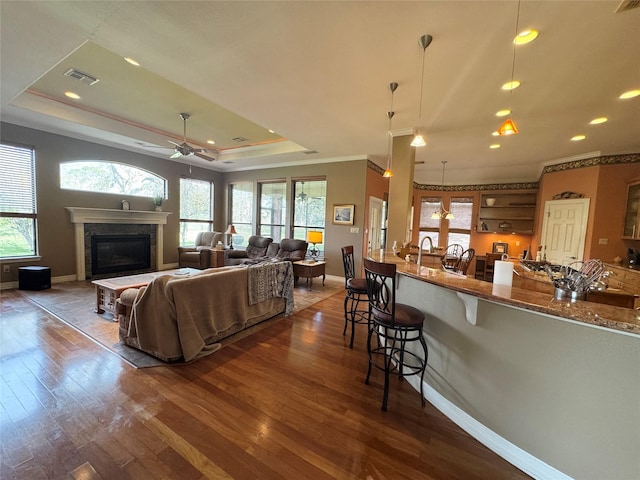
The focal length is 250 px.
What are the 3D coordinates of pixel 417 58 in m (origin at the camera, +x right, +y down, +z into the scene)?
(0.91, -1.68, 2.35)

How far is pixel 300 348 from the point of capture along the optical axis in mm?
2861

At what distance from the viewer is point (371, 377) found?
7.84 feet

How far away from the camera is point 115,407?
188 centimetres

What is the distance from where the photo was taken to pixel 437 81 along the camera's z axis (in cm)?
270

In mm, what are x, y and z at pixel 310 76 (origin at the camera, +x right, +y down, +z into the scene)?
(-102, -1750, 2709)

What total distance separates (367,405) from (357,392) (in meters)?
0.16

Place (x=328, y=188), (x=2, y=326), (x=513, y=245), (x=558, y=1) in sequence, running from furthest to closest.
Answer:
1. (x=513, y=245)
2. (x=328, y=188)
3. (x=2, y=326)
4. (x=558, y=1)

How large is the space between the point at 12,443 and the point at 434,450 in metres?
2.63

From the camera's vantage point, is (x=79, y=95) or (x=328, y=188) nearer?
(x=79, y=95)

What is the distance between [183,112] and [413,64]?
3774 millimetres

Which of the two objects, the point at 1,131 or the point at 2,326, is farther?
the point at 1,131

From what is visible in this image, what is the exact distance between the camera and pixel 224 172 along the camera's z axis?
26.7ft

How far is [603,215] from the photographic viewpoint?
4922mm

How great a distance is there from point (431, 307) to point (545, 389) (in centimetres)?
84

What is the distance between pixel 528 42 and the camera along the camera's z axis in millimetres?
2096

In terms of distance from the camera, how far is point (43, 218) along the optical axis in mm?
4848

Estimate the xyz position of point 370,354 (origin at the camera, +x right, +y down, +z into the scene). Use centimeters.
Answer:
(44, 100, 221)

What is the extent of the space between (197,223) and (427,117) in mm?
6782

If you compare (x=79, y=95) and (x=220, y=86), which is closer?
(x=220, y=86)

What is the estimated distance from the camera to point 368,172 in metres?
5.96

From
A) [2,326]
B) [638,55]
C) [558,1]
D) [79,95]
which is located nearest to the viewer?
[558,1]

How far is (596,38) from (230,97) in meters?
3.57
